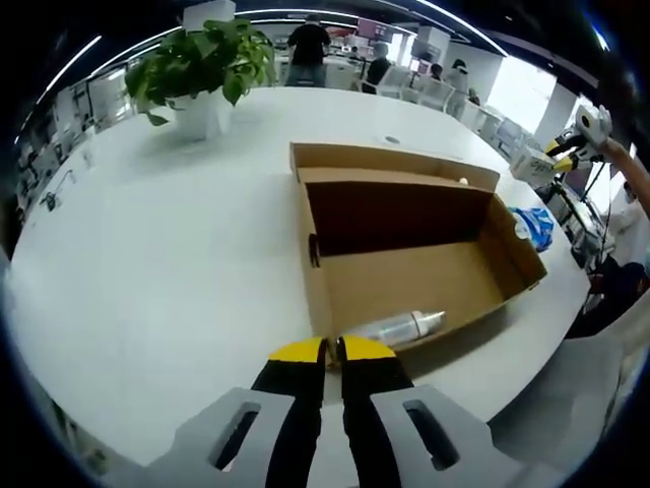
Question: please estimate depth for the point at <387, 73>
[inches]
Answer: Approximately 73.7 inches.

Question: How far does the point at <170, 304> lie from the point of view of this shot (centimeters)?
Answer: 17.9 centimeters, roughly.

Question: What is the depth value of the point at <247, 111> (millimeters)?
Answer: About 531 millimeters from the camera.

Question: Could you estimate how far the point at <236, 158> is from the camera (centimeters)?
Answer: Approximately 35.8 centimeters.

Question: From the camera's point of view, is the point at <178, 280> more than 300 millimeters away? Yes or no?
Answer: No.

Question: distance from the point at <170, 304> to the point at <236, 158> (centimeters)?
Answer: The distance is about 29.0 centimeters.

